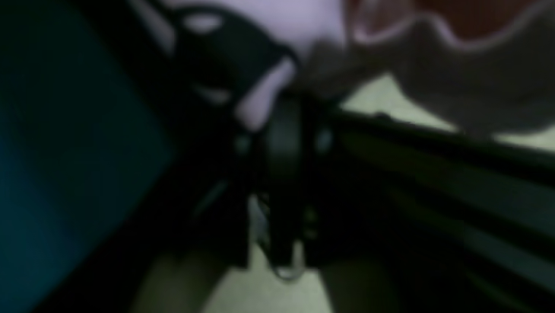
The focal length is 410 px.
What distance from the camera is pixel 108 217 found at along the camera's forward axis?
0.113 meters

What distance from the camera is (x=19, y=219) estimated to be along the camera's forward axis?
10.7 centimetres

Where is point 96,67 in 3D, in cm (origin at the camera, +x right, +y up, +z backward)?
(-4.5, 2.2, -10.4)

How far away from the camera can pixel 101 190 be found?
0.111 m

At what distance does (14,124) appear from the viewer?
0.332 ft

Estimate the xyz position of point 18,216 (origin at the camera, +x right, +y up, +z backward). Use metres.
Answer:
(-0.067, -0.016, -0.107)

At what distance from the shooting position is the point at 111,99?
107 millimetres

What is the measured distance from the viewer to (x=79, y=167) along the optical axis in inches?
4.26

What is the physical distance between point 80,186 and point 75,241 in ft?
0.051

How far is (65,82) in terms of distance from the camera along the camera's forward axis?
0.102 metres

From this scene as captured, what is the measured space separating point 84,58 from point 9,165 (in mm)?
33

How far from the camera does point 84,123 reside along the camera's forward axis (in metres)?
0.106

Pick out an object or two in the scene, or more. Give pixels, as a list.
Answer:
- black frame rail [543,183]

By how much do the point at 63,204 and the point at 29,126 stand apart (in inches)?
0.86
